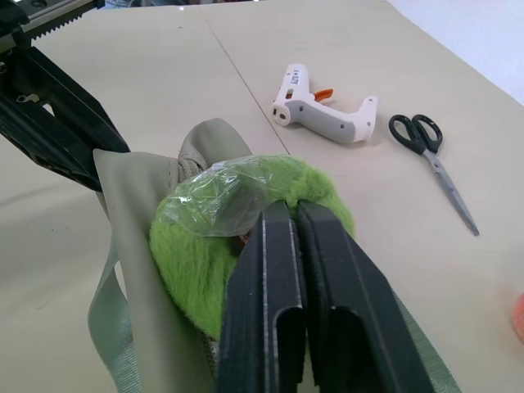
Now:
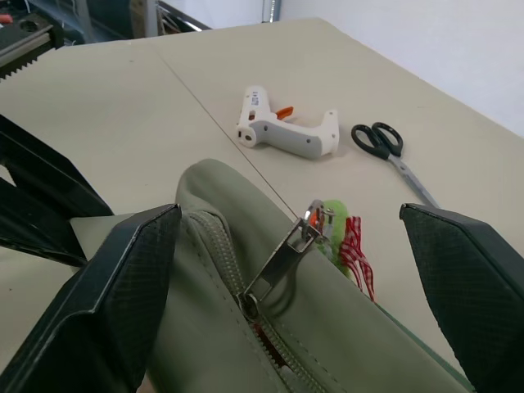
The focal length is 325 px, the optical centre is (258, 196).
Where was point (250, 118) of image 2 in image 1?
[288, 96]
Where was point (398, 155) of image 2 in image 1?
[434, 151]
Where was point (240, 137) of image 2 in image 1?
[275, 114]
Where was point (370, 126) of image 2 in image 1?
[410, 118]
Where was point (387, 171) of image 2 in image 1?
[420, 166]
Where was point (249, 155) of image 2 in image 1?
[281, 133]
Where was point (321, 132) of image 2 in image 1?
[357, 118]
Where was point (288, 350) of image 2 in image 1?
moved
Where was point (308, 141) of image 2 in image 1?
[341, 126]
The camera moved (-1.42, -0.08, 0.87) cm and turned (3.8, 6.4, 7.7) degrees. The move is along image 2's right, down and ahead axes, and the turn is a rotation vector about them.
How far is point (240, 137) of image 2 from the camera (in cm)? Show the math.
In image 1: (275, 114)
Lens distortion: small
Corrected for the turn = (275, 114) rotated by (-3.8, -6.4, -7.7) degrees = (229, 137)
Parallax in x = 229 - 240 = -11 px
Pixels from centre = 229 - 258 = -29 px
Depth = (focal length * move right - pixels from centre * move ahead) / parallax = (325 * (-1.42) - (-29) * 0.87) / (-11) = (-461.5 - (-25.23)) / (-11) = -436.27 / (-11) = 39.7 cm
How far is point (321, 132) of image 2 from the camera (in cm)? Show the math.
In image 1: (357, 118)
Lens distortion: small
Corrected for the turn = (357, 118) rotated by (-3.8, -6.4, -7.7) degrees = (308, 132)
Parallax in x = 308 - 321 = -13 px
Pixels from centre = 308 - 258 = 50 px
Depth = (focal length * move right - pixels from centre * move ahead) / parallax = (325 * (-1.42) - 50 * 0.87) / (-13) = (-461.5 - 43.5) / (-13) = -505 / (-13) = 38.8 cm
